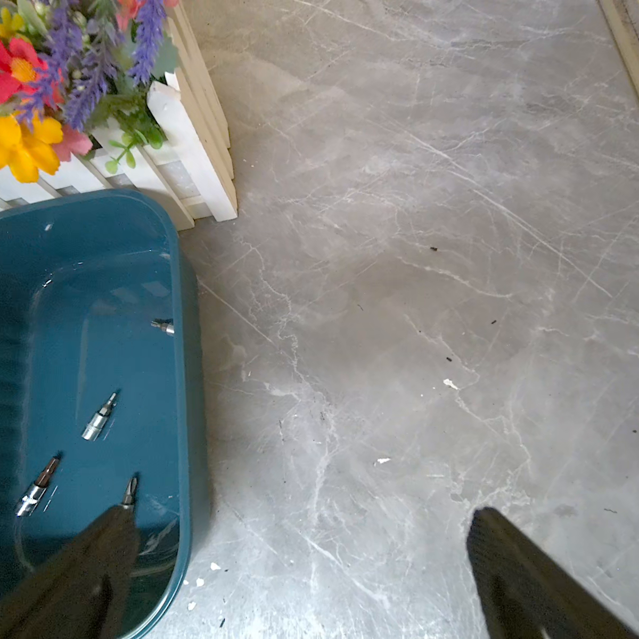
**Where does the dark teal storage box @ (62, 276) sit laterally compared with the fingertips? Answer in centimeters. Use a full sentence.**
To line the gripper up with the dark teal storage box @ (62, 276), it needs to move 19.5 cm to the left.

**Up or down, going by the wrist camera, to point the end effector at the white picket fence @ (183, 174)? Use a full sentence.**
Seen from the hand camera, aiming at the white picket fence @ (183, 174) calls for a shift up.

**From the wrist camera, does the white picket fence @ (183, 174) show up left or right of the gripper? Use a full sentence.**
In this image, the white picket fence @ (183, 174) sits on the gripper's left.

**Along the approach vector, what's the offset from the TCP to the white picket fence @ (183, 174)? Answer in centimeters. Use a full sentence.**
Only counting the approach direction, the white picket fence @ (183, 174) is forward of the fingertip plane by 20.5 cm.

